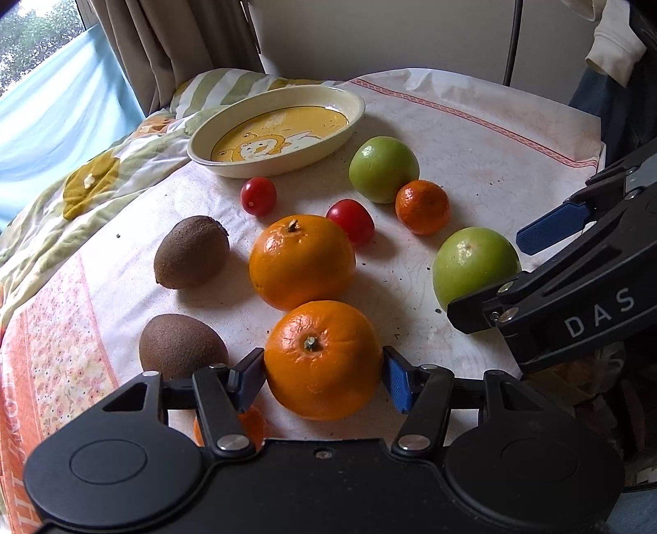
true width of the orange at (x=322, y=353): 5.2cm
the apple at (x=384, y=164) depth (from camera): 20.6cm
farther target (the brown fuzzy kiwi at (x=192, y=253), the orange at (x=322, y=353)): the brown fuzzy kiwi
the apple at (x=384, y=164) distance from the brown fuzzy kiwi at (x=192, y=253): 14.9cm
